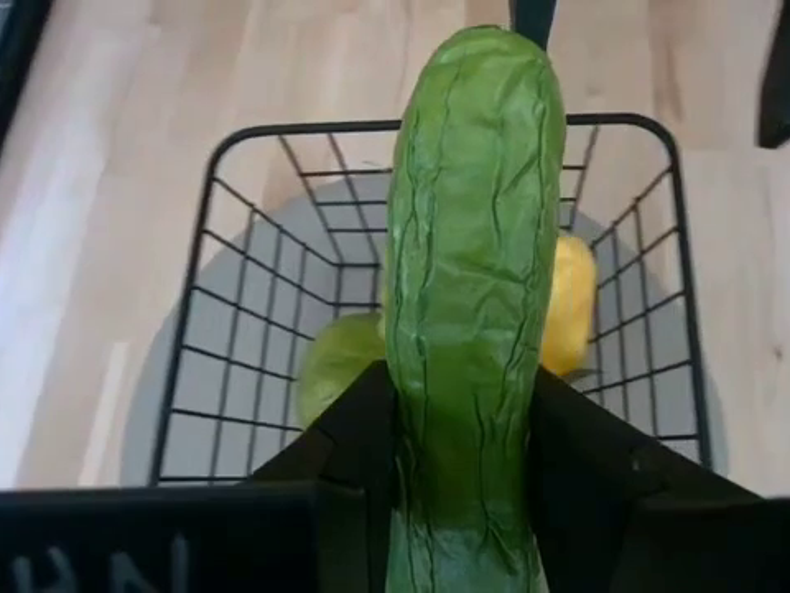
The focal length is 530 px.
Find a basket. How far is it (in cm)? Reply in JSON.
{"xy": [285, 257], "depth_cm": 41.0}
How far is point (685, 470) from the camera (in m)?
0.06
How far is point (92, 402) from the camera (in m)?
0.39
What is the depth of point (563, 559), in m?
0.08
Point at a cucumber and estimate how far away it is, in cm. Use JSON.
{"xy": [479, 150], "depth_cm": 7.9}
